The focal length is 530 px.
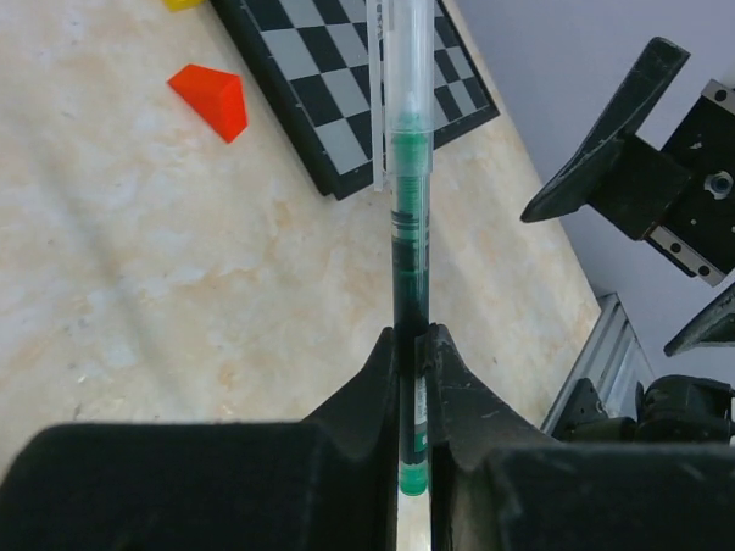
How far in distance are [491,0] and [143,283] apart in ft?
2.036

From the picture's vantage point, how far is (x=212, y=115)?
325mm

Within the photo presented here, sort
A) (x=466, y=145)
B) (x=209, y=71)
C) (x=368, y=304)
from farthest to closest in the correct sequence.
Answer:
(x=466, y=145)
(x=368, y=304)
(x=209, y=71)

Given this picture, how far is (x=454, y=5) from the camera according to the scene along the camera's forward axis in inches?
25.34

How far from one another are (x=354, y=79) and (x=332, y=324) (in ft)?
0.640

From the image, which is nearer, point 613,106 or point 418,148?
point 418,148

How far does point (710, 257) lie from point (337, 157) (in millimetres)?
244

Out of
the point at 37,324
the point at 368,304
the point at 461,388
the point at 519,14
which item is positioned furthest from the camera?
the point at 519,14

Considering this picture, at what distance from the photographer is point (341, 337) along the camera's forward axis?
353 mm

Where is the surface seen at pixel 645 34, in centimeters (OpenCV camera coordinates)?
(33.5, -29.1, 59.9)

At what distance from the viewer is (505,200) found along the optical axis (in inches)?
22.86

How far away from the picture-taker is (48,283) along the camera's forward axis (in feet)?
0.799

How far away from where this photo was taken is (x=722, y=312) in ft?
0.708

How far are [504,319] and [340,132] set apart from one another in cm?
24.2

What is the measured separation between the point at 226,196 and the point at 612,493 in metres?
0.314

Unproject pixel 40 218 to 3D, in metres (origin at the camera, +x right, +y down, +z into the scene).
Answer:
(-0.146, -0.026, 0.249)

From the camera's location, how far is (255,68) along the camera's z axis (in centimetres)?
35.9

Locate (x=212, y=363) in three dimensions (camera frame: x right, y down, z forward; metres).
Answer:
(-0.080, 0.046, 0.285)

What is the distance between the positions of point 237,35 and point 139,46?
6.7cm

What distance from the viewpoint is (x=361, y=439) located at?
76 mm

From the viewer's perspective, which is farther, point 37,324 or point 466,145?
point 466,145

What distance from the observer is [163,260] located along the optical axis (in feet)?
0.929

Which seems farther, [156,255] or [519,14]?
[519,14]
